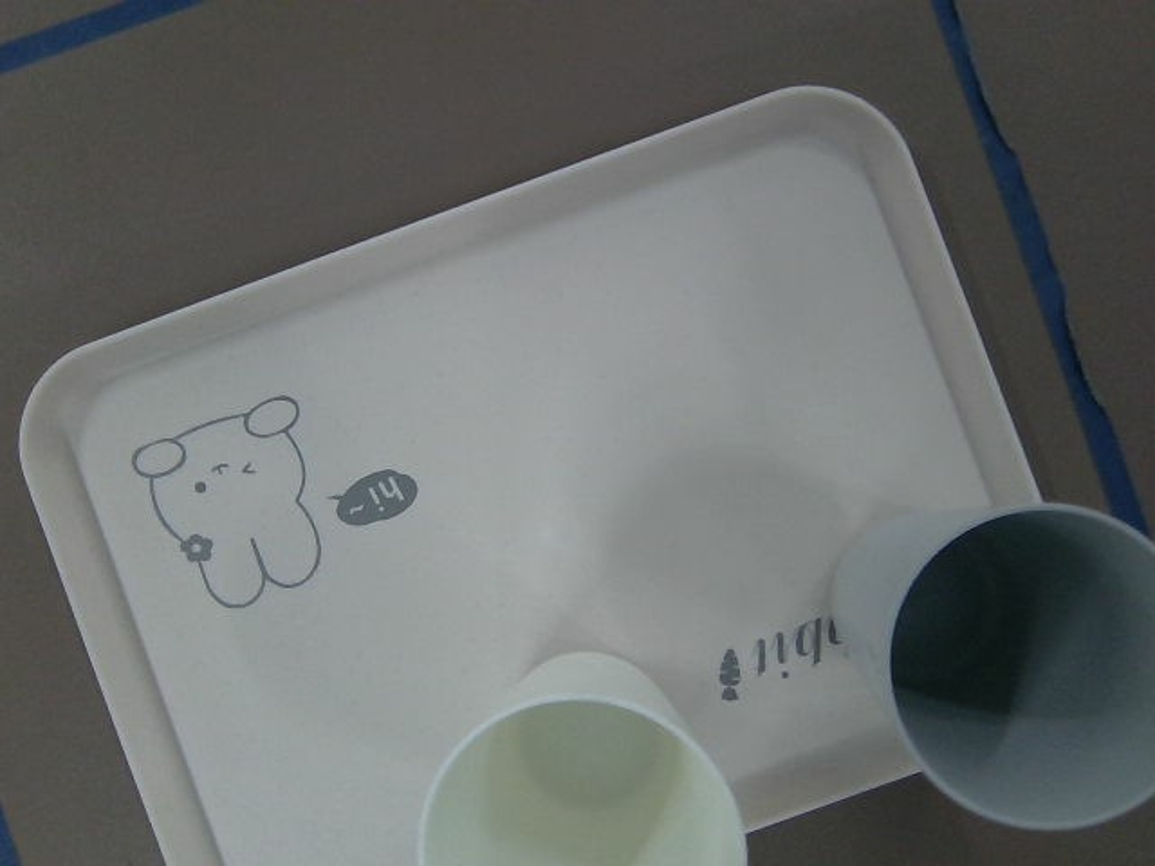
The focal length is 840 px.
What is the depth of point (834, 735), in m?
0.279
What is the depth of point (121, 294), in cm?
28.7
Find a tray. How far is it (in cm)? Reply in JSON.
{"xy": [600, 406], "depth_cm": 28.2}
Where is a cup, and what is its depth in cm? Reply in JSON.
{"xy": [587, 774], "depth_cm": 27.7}
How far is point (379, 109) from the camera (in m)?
0.286
